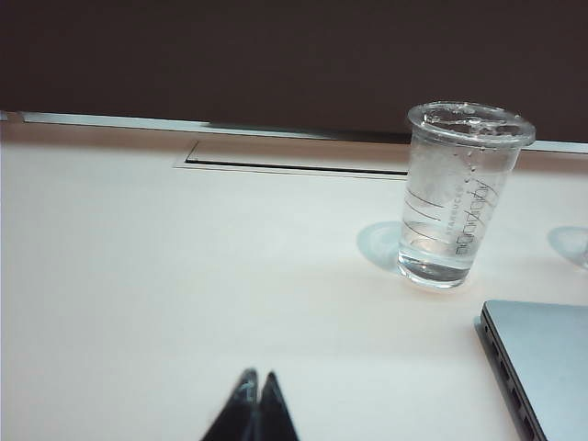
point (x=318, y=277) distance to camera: 39.2 centimeters
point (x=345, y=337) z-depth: 32.6 centimeters
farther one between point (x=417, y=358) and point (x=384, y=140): point (x=384, y=140)
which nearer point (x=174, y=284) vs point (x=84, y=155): point (x=174, y=284)
